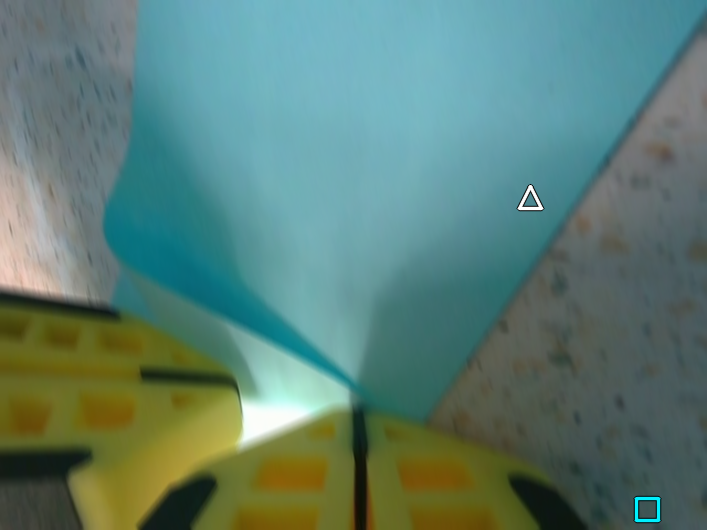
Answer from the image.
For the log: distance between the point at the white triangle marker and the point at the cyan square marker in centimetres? About 5.1cm.
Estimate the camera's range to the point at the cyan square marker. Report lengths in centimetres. About 6.5cm.
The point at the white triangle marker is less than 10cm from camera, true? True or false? True.
